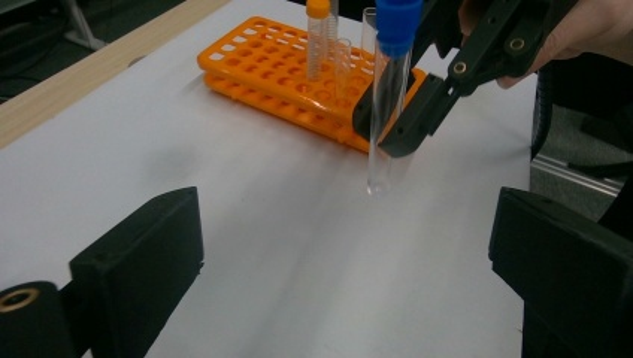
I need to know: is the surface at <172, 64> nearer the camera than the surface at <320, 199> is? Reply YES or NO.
NO
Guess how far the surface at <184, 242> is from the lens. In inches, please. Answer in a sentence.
The camera sees the surface at <184, 242> at a depth of 3.3 inches.
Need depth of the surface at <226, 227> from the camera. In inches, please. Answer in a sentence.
The distance from the camera to the surface at <226, 227> is 11.3 inches.
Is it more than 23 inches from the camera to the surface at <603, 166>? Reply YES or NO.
YES
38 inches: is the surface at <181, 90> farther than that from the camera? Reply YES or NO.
NO
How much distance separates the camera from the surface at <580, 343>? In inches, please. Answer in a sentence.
Seen from the camera, the surface at <580, 343> lies at a depth of 2.6 inches.
